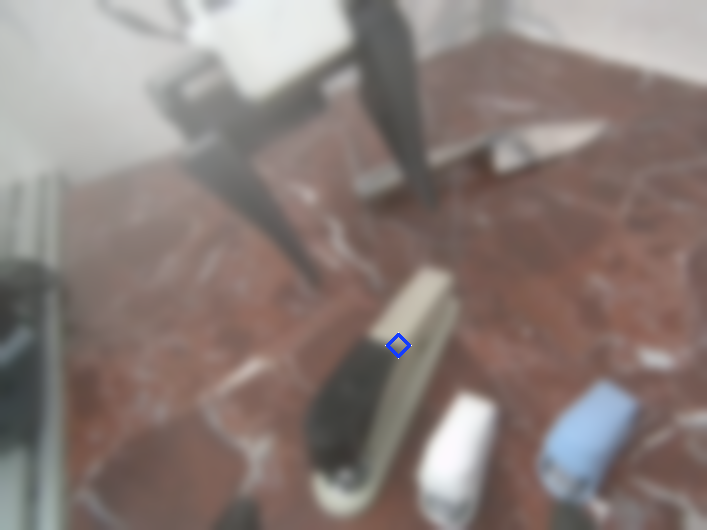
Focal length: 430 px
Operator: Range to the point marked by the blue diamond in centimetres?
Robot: 23.7 cm
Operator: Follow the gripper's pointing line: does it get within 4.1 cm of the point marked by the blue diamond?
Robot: no
